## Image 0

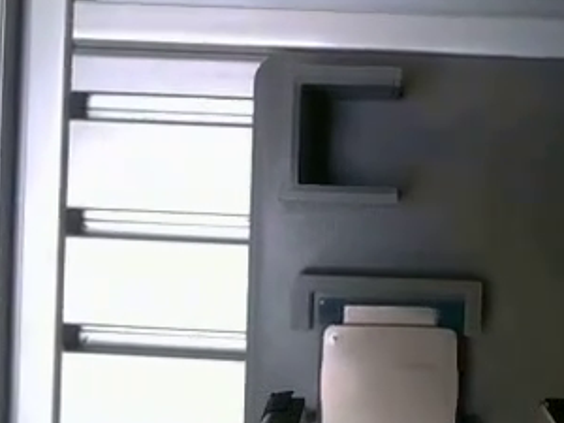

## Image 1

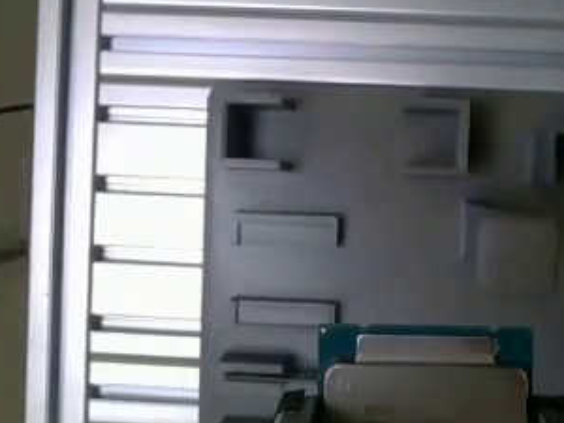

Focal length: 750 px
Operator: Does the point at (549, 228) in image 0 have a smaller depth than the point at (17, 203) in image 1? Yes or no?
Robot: yes
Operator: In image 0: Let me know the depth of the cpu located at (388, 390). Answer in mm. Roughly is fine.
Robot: 229 millimeters
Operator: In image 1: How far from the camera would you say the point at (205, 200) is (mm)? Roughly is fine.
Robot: 418 millimeters
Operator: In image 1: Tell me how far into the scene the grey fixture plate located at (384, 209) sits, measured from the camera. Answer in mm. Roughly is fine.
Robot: 405 millimeters
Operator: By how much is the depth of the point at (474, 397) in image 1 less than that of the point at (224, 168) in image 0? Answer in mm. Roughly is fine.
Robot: 101 millimeters
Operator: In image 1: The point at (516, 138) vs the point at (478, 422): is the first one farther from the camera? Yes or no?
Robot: yes
